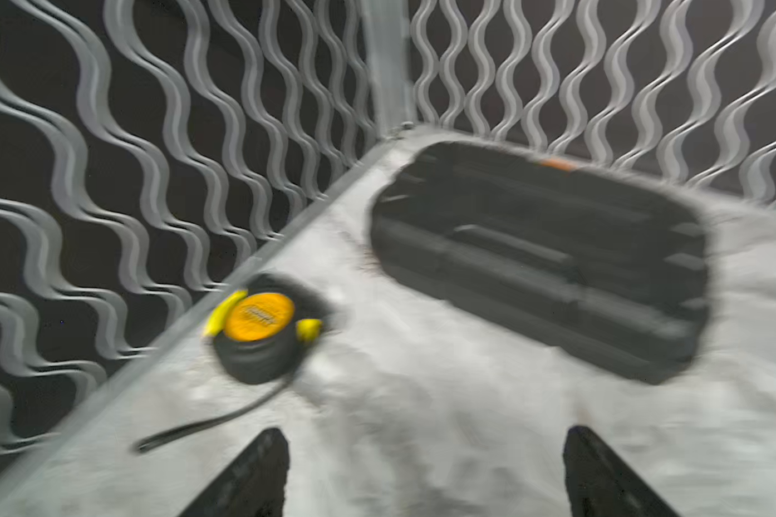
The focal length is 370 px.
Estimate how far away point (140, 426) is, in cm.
25.0
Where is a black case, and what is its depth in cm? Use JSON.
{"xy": [570, 255], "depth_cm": 25.7}
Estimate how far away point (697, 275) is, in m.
0.241
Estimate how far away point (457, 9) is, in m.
0.462
